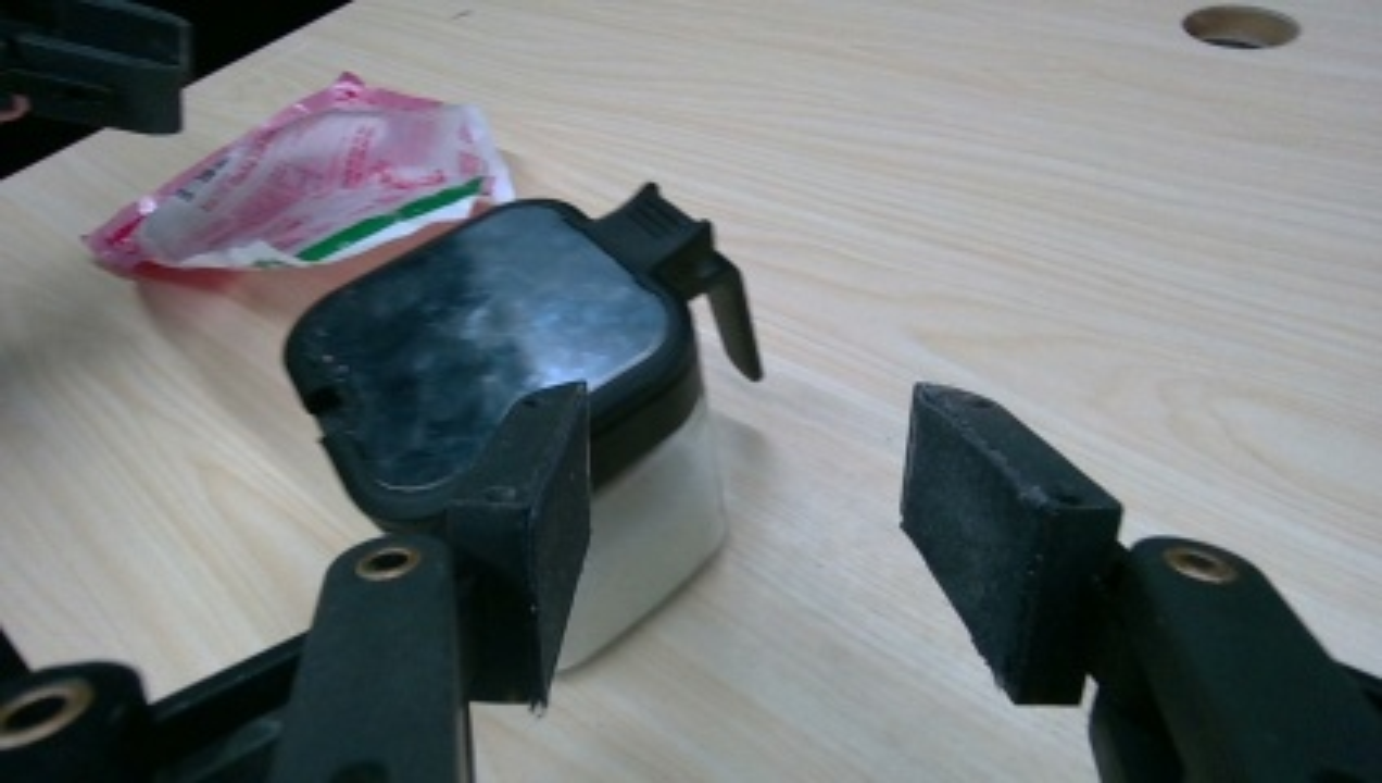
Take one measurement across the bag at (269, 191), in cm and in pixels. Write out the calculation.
Actual span ≈ 20.1 cm
Endpoints: (90, 251), (482, 120)
Span in the image = √((482 - 90)² + (251 - 120)²) = 413 px
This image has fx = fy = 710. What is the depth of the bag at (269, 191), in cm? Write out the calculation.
Depth = focal length × actual span / span in the image = 710 × 20.1 / 413 = 34.6 cm
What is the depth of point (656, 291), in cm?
14.5
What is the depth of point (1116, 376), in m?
0.224
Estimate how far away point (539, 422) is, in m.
0.088
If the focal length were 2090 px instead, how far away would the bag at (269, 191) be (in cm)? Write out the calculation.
Depth = focal length × actual span / span in the image = 2090 × 20.1 / 413 = 101.7 cm
